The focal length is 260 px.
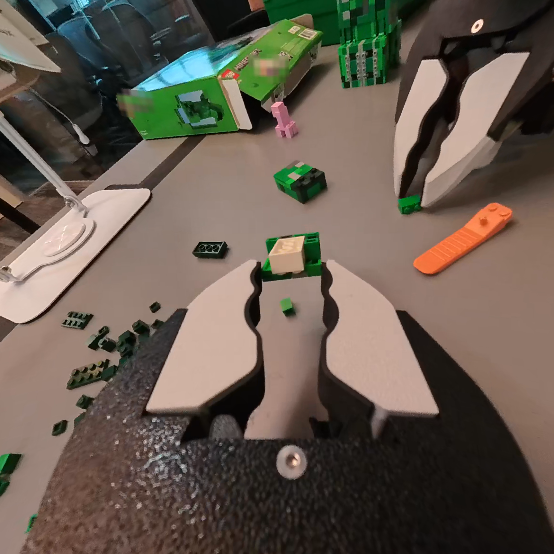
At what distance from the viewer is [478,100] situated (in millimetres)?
156

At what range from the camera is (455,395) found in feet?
0.207

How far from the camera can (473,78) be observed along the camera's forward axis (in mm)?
158

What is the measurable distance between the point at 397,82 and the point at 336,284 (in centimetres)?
39.2

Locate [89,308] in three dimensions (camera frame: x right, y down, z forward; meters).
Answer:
(-0.190, 0.033, 0.273)

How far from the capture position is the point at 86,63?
9.103 ft

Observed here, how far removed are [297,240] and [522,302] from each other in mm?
133

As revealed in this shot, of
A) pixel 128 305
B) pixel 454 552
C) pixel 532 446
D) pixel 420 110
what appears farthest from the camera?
pixel 128 305

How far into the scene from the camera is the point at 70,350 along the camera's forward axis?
0.243 metres

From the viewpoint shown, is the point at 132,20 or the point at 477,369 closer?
the point at 477,369

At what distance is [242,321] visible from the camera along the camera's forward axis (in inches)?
3.49

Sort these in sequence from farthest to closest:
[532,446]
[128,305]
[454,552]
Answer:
[128,305]
[532,446]
[454,552]

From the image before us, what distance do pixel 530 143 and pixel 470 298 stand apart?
16.6 cm

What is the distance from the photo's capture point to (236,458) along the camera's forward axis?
0.163 ft

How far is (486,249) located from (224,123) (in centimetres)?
40.9

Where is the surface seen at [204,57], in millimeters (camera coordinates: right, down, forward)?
(-127, -386, 473)

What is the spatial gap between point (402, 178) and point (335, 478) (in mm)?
216

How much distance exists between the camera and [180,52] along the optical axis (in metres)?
2.933

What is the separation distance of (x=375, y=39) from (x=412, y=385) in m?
0.440

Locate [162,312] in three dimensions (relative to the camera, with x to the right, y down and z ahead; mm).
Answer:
(-100, 32, 234)

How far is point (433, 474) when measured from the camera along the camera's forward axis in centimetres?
4.6

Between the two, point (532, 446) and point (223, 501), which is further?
point (532, 446)

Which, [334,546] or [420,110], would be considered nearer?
[334,546]
